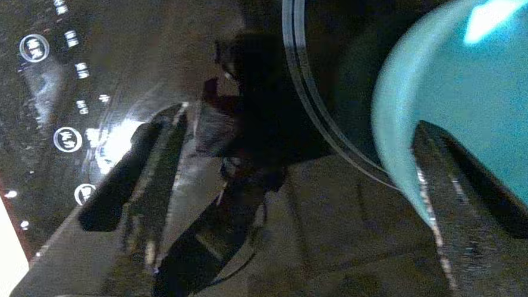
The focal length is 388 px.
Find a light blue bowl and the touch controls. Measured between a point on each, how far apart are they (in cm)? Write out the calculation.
Light blue bowl: at (513, 98), depth ≈ 18.7 cm
Touch controls: at (33, 47), depth ≈ 18.3 cm
Difference in the image plane ≈ 23.3 cm
Depth difference = 18.7 − 18.3 = 0.4 cm
Total distance = √(difference in the image plane² + depth difference²) = √(23.3² + 0.4²) = 23.3 cm
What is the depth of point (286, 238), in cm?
21.0
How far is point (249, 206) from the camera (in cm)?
20.5
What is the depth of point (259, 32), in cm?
18.7
